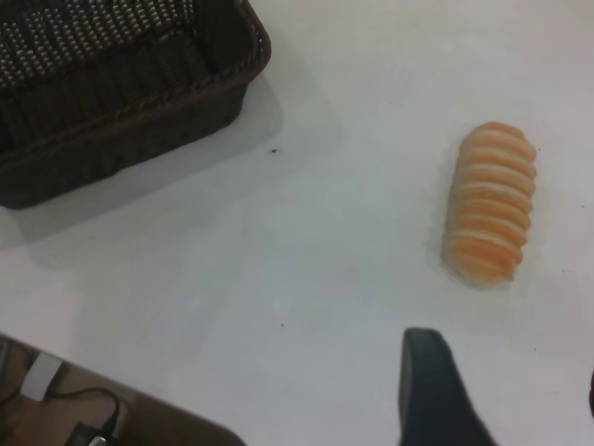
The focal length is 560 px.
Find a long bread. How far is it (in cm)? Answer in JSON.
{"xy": [489, 214], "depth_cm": 43.6}
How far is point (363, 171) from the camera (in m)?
0.511
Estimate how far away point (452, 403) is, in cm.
9.3
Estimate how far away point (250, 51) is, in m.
0.467
